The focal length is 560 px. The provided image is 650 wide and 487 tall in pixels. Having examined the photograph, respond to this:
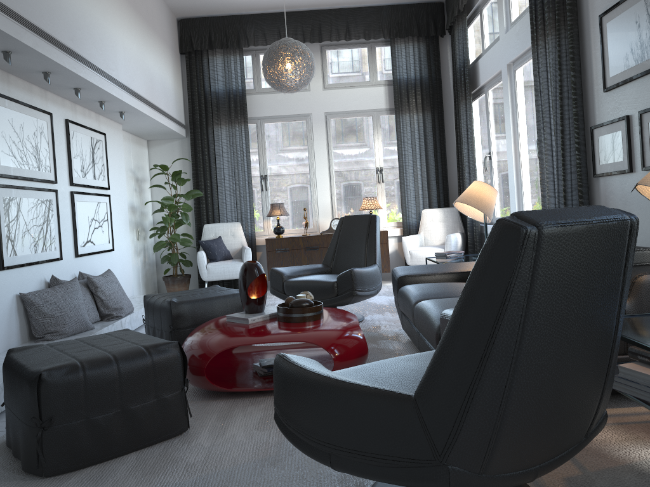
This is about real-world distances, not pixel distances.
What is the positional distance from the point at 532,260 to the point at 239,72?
242 inches

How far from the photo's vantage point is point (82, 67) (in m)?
3.84

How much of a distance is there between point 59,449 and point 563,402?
64.7 inches

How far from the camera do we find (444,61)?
6.89 meters

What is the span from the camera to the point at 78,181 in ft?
14.9

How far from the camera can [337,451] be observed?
1346 mm

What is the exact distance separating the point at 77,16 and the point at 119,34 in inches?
33.2

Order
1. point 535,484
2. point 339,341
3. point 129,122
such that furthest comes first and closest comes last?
point 129,122 → point 339,341 → point 535,484

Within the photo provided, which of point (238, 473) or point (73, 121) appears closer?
point (238, 473)

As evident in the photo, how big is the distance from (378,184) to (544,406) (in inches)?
226

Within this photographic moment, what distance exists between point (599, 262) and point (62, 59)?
3437mm

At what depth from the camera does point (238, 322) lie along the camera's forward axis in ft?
9.63

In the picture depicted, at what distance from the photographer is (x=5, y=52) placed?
319cm

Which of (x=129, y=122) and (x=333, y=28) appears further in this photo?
(x=333, y=28)

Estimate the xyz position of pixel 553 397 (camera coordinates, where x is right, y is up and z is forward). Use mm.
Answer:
(490, -378, 1205)

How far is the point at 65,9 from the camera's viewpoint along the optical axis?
363 cm

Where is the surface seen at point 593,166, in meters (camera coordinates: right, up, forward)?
(1.72, 0.35, 3.60)

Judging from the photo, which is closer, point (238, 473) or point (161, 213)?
point (238, 473)

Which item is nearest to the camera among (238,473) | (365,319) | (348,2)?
(238,473)

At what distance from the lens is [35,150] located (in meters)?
3.87

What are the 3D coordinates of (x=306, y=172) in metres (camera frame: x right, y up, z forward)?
(-0.22, 0.59, 6.91)

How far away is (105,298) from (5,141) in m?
1.35

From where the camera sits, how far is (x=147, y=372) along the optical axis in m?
2.13
